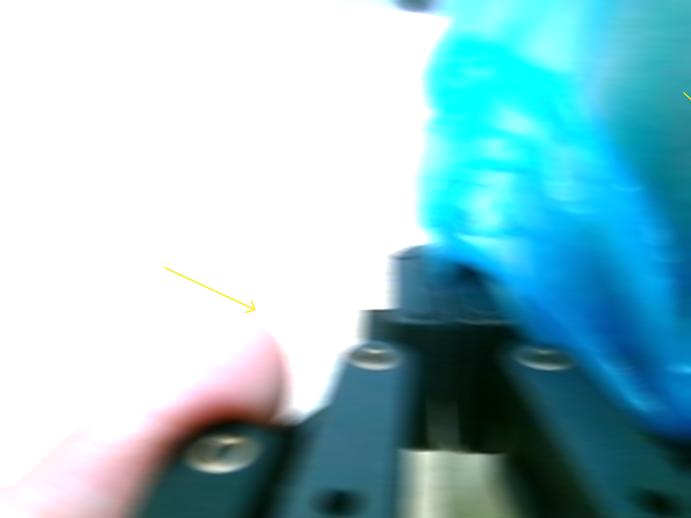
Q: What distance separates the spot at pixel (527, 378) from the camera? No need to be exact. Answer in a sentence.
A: The camera's distance to the spot at pixel (527, 378) comes out to 7cm.
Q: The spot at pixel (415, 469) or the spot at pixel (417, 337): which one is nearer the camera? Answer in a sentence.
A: Between the spot at pixel (415, 469) and the spot at pixel (417, 337), the one closer to the camera is the spot at pixel (417, 337).
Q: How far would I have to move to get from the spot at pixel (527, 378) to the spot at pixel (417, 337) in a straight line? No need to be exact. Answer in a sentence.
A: The distance from the spot at pixel (527, 378) to the spot at pixel (417, 337) is 2cm.
